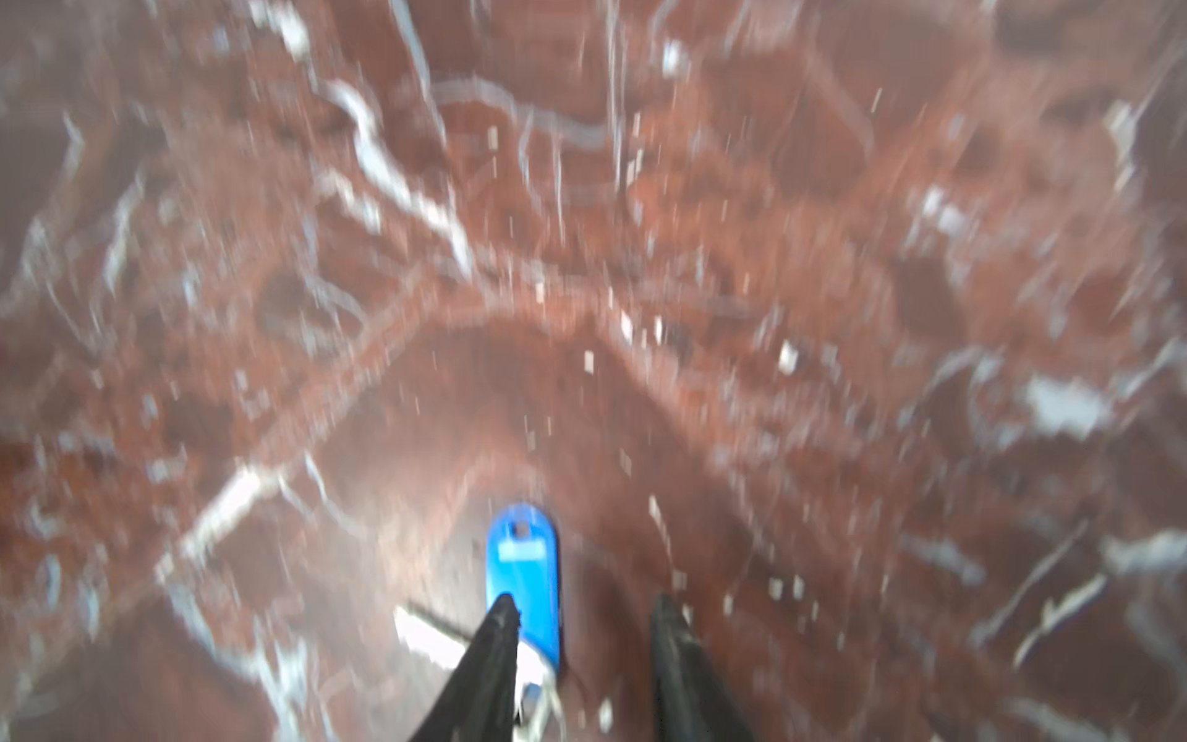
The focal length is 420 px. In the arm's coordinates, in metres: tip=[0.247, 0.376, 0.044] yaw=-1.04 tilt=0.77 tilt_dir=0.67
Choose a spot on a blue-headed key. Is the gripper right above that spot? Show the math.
Blue-headed key: pixel (523, 564)
Going straight down, the gripper lands at: (588, 586)
Error right in the image ≈ -0.019 m
Error up in the image ≈ 0.007 m
Image right, in the arm's axes = (cos(yaw), sin(yaw)) = (cos(-1.04), sin(-1.04)) = (0.506, -0.862)
Image up, in the arm's axes = (-sin(yaw), cos(yaw)) = (0.862, 0.506)
Move = error right * image right + error up * image up = -0.019 * (0.506, -0.862) + 0.007 * (0.862, 0.506) = (-0.004, 0.020) m
Goal = tip + move = (0.247, 0.376) + (-0.004, 0.020) = (0.243, 0.396) m
Length of the move = sqrt((-0.004)^2 + 0.020^2) = 0.02040 m
Lined up (within 0.02 m)? 0.02040 >= 0.02, so no
